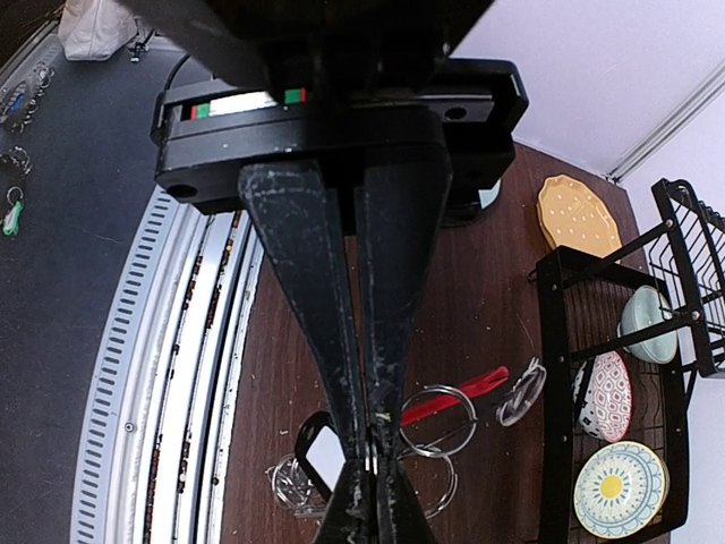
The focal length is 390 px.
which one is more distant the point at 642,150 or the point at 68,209 The point at 642,150.
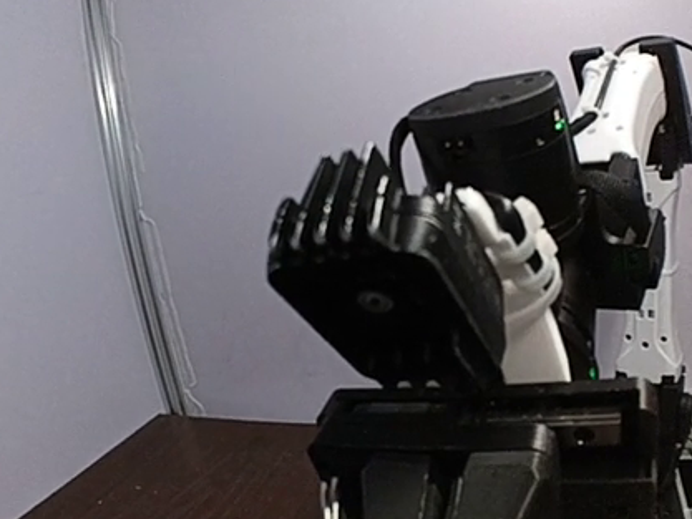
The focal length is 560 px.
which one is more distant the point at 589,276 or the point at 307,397 The point at 307,397.
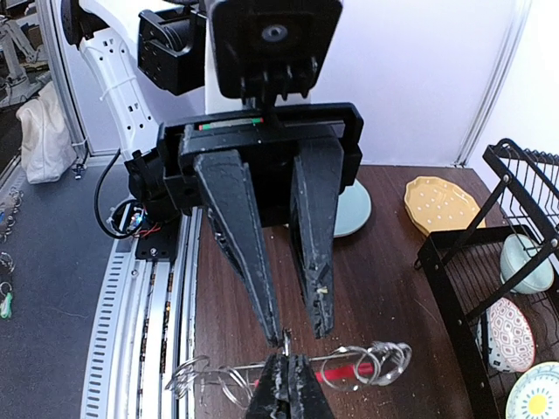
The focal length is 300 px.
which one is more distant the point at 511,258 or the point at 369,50 The point at 369,50.
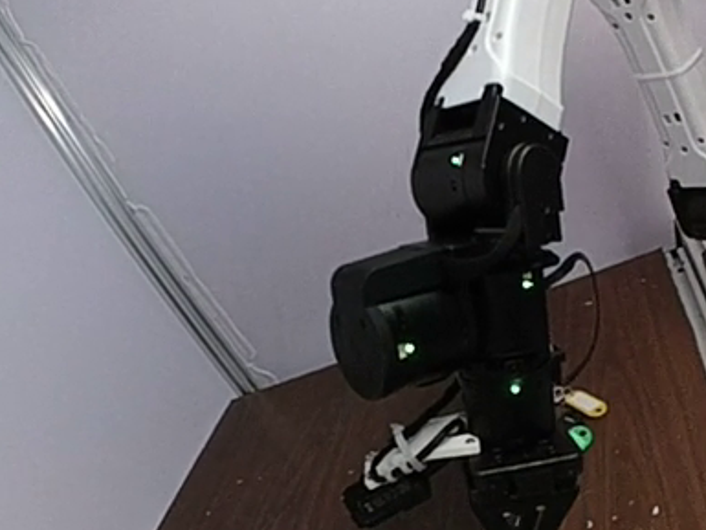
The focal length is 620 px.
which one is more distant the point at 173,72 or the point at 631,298 The point at 173,72.
